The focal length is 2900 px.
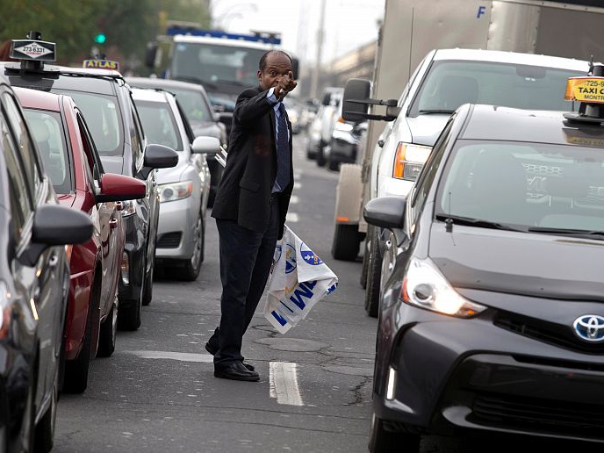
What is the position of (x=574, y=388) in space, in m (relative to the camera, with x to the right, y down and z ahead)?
(1.06, 0.63, 11.23)

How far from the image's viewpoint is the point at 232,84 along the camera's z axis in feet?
177

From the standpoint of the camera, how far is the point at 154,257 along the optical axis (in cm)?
2463

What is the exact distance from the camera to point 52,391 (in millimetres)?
11806

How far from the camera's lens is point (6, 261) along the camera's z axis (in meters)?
9.67

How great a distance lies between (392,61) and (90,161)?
10839 millimetres

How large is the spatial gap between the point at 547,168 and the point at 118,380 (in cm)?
331

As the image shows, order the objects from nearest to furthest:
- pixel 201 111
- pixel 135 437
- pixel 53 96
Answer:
pixel 135 437 → pixel 53 96 → pixel 201 111

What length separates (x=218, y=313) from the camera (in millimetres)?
22126

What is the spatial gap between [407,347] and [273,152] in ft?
16.6

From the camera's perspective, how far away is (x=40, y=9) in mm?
62507

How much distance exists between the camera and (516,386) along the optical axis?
36.9 ft

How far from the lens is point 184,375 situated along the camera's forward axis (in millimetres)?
16735

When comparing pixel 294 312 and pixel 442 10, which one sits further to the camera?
pixel 442 10

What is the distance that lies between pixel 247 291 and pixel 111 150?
414cm

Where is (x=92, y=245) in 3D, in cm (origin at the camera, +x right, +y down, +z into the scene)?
(-107, 10, 1474)

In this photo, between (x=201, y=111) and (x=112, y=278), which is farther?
(x=201, y=111)

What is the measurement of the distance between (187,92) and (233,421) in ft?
85.5

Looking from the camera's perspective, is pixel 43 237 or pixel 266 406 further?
pixel 266 406

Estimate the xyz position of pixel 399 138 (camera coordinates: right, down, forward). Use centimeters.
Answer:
(73, -66, 2167)

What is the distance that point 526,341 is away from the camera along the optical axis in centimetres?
1137

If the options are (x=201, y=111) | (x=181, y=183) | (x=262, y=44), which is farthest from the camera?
(x=262, y=44)

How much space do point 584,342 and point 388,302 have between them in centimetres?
121
